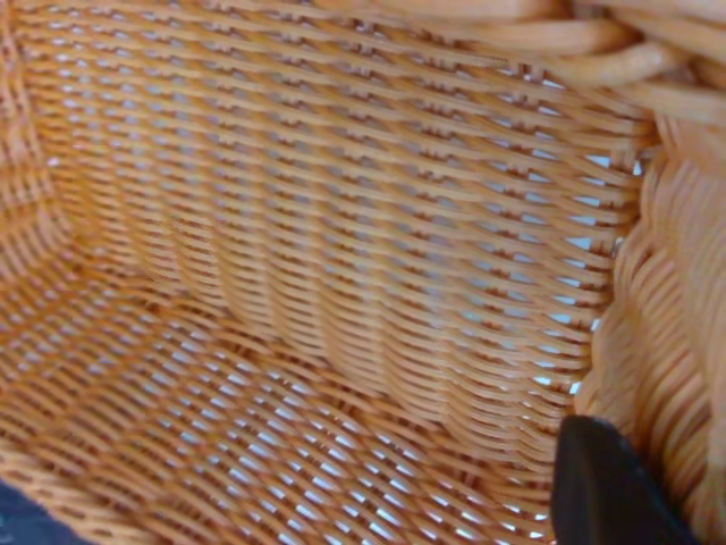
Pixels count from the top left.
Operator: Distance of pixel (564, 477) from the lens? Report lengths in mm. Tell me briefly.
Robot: That's 114 millimetres.
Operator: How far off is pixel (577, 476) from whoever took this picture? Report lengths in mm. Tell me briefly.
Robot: The camera is 105 millimetres from pixel (577, 476).
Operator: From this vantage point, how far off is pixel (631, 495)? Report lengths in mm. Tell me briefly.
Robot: Estimated at 97 millimetres.
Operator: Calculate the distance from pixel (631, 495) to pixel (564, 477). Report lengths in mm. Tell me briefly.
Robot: I get 18 millimetres.
